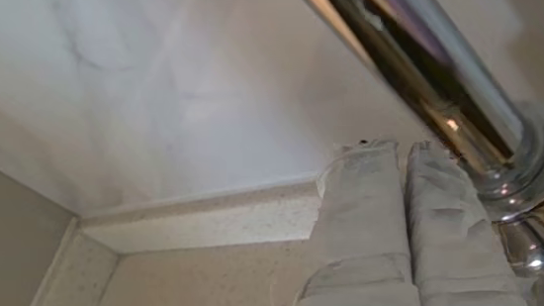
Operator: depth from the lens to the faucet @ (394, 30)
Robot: 14.2 cm.
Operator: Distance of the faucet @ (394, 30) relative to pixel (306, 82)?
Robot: 14.0 cm.
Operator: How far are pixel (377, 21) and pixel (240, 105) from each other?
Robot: 17.8 cm.
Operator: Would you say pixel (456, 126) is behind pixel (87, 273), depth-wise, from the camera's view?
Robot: Nope.
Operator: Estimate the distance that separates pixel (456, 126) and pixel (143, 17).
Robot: 16.1 cm.
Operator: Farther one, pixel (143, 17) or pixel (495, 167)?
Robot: Pixel (143, 17).
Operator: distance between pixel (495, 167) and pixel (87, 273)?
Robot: 41.6 cm.
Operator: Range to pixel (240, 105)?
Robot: 31.4 cm.
